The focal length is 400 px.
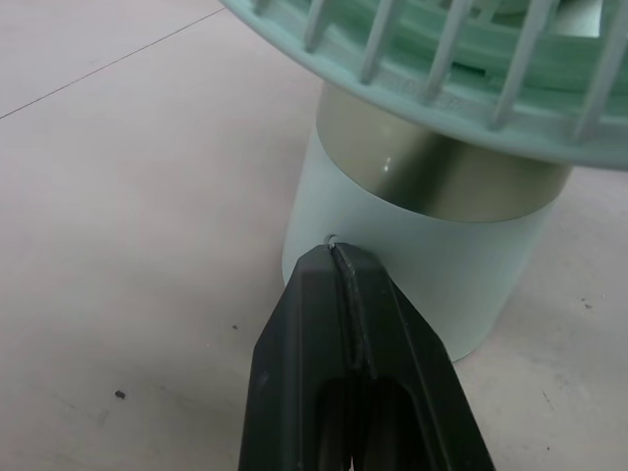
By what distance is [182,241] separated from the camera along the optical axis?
0.477ft

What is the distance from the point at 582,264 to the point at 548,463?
82mm

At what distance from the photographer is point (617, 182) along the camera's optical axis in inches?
7.63

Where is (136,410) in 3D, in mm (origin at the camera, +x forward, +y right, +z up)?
(104, -46, -46)

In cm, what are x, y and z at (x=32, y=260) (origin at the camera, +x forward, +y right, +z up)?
(13.4, -9.5, -0.8)

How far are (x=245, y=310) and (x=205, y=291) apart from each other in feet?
0.050

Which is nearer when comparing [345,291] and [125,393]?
[345,291]

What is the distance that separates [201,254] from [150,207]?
33 millimetres

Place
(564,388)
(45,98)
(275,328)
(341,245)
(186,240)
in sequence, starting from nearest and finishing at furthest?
(275,328) → (341,245) → (564,388) → (186,240) → (45,98)

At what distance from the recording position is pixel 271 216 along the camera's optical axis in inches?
6.20

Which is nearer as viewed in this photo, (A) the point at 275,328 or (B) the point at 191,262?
(A) the point at 275,328

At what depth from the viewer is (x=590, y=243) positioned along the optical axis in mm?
164

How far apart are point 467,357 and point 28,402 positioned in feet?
0.407

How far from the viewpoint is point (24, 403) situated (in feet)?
0.341

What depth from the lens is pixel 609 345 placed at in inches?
5.12

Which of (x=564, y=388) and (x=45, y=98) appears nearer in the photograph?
(x=564, y=388)

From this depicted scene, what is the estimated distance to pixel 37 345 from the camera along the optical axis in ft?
0.375

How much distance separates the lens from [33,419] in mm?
101

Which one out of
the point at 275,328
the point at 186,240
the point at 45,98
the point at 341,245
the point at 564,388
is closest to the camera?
the point at 275,328

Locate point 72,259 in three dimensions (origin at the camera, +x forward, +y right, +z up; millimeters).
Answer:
(136, -82, -8)

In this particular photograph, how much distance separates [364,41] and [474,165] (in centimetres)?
3.4

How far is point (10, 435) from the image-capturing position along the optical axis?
0.099 m

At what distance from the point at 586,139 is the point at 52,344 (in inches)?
5.34
